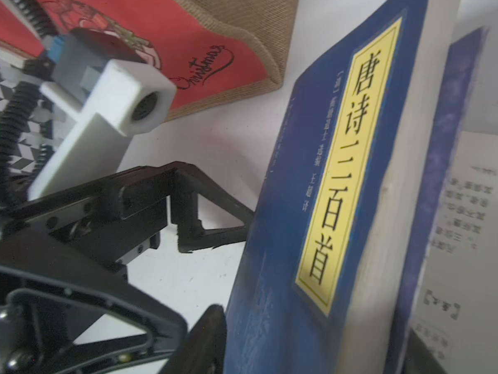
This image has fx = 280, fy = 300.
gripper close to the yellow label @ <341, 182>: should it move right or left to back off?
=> left
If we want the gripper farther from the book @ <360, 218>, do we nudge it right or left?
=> left
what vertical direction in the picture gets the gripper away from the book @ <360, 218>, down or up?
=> down
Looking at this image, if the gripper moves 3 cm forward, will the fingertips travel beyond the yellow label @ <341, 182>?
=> Yes.
